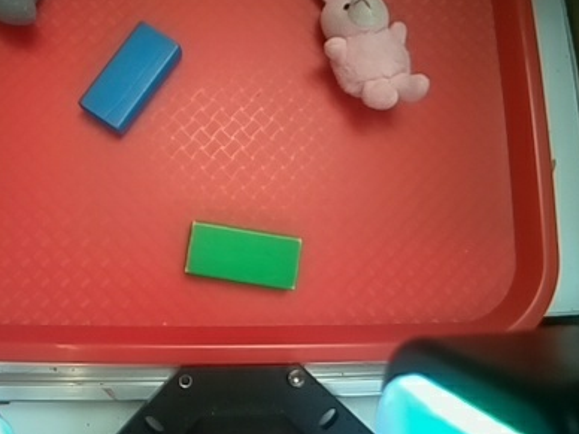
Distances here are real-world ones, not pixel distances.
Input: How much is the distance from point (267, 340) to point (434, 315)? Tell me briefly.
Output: Around 10.4 centimeters, point to point.
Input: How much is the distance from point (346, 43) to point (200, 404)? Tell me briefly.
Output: Around 22.0 centimeters, point to point.
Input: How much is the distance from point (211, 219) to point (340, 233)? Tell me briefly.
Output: Around 7.8 centimeters, point to point.
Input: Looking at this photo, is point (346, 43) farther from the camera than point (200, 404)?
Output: Yes.
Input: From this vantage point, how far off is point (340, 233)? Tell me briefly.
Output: About 30.3 centimeters from the camera.
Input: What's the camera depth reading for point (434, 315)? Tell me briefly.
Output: Looks like 30.9 centimeters.
